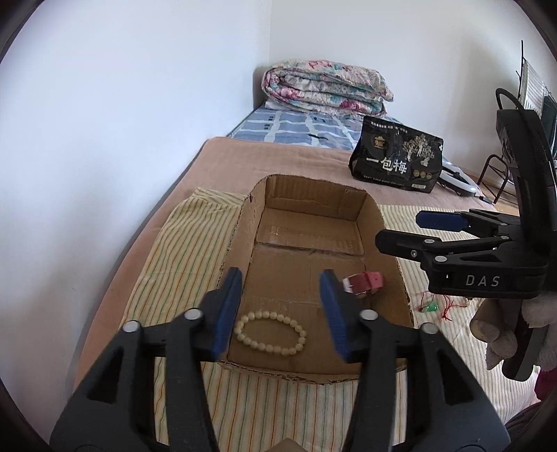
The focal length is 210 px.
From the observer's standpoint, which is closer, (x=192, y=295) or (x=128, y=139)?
(x=192, y=295)

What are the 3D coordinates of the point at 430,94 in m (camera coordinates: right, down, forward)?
(1.257, -1.041, 1.214)

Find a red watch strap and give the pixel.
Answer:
[363,281]

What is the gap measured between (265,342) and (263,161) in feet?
1.350

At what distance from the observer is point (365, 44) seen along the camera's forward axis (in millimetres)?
1080

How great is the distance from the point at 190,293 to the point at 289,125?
0.783 metres

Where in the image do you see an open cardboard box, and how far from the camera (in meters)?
[379,223], 0.260 meters

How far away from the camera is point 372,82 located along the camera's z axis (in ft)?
2.938

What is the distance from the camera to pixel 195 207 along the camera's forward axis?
1.120ft

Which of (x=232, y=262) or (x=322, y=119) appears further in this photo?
(x=322, y=119)

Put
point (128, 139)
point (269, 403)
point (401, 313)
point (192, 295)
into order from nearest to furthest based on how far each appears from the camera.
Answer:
point (269, 403) < point (401, 313) < point (192, 295) < point (128, 139)

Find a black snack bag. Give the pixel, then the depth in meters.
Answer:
[397, 157], 0.429 meters

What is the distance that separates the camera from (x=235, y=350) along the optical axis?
17.6 cm

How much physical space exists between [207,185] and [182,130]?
0.152 metres

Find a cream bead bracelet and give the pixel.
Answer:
(270, 331)

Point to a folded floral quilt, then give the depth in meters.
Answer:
[324, 86], 0.979 meters

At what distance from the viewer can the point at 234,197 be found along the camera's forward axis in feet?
1.215

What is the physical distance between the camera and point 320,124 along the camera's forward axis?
0.854 meters

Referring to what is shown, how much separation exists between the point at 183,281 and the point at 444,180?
26.62 inches

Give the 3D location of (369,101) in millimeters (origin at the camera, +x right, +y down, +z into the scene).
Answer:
(507, -665, 1001)

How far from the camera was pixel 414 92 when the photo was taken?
1248mm

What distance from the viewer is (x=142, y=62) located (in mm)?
218

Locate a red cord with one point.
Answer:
[431, 307]
